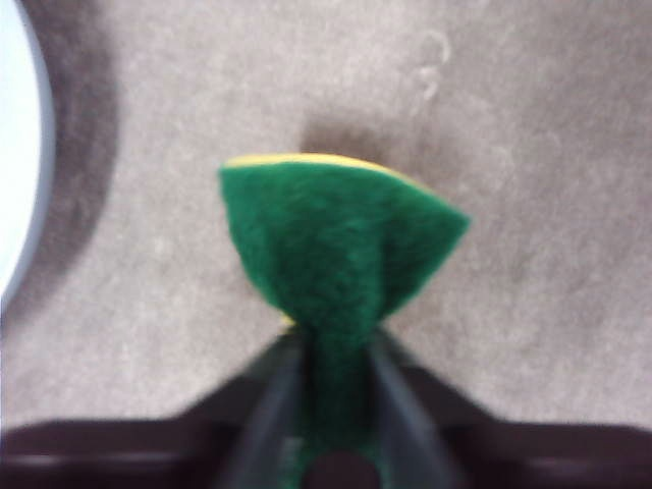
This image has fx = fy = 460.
**Question:** Starting from the current fingertip position, how should the arm move in the gripper frame to reach the sponge at pixel (336, 245), in centimetres? Reply in plain English.
**Answer:** In the tool frame, the sponge at pixel (336, 245) is offset from the fingertips by 0.1 cm right, 3.0 cm up and 0.6 cm back.

